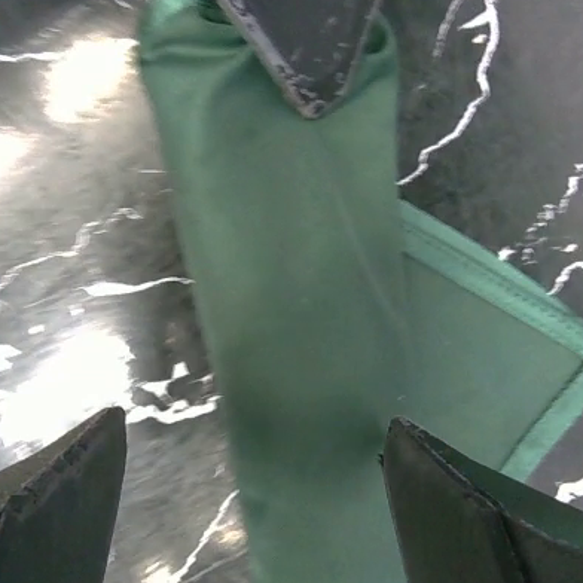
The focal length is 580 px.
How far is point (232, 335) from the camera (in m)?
0.172
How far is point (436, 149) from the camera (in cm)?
17.1
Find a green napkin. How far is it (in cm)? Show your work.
Pixel: (353, 316)
Endpoints: (212, 361), (541, 294)
Size in pixels = sqrt((541 - 212)^2 + (361 - 294)^2) = 336 px
Real size: about 10.6 cm
Distance = focal length * real size / size in pixels = 580 * 10.6 / 336 = 18.3 cm
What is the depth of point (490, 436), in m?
0.195
